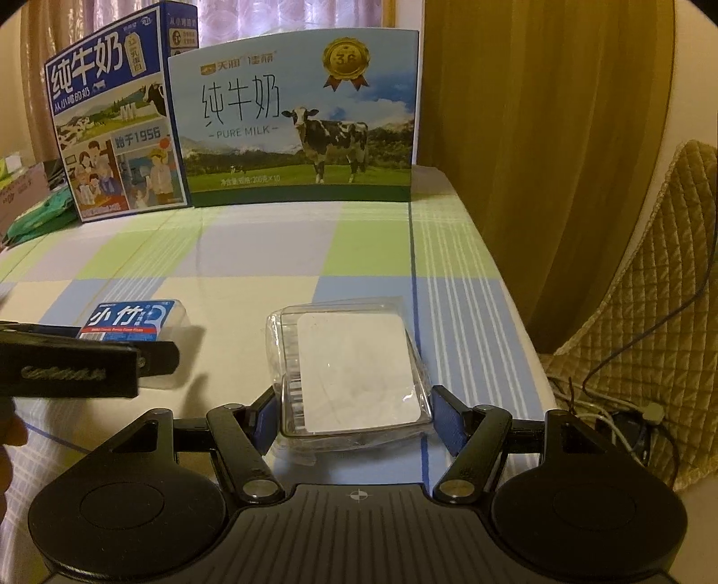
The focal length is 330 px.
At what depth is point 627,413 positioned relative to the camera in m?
0.432

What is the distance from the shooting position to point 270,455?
0.144 meters

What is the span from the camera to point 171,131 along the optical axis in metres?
0.313

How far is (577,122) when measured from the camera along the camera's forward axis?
401 millimetres

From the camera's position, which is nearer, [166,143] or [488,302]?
[488,302]

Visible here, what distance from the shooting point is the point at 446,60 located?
36.5 centimetres

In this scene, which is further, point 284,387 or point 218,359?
point 218,359

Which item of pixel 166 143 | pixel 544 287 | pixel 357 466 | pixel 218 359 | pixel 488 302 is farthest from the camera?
pixel 544 287

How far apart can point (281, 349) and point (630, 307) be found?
633mm

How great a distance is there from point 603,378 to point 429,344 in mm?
546

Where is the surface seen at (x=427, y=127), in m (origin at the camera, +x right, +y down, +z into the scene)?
(0.102, -0.269, 0.436)

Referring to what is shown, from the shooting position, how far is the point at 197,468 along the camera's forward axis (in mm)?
133

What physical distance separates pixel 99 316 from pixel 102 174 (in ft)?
0.980

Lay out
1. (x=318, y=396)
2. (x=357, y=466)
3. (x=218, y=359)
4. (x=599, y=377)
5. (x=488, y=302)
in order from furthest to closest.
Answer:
1. (x=599, y=377)
2. (x=488, y=302)
3. (x=218, y=359)
4. (x=357, y=466)
5. (x=318, y=396)

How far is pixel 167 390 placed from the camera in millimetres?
184

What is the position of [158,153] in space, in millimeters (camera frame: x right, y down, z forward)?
(-248, -194, 330)

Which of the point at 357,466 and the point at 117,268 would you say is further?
the point at 117,268

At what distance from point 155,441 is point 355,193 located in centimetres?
34.2

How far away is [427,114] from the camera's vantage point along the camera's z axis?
423 millimetres

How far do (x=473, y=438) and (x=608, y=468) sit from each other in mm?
36

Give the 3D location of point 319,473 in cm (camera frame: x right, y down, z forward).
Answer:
(-1.9, 7.8, 14.7)

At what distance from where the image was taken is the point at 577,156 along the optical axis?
44.2 centimetres

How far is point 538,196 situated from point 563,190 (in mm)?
55
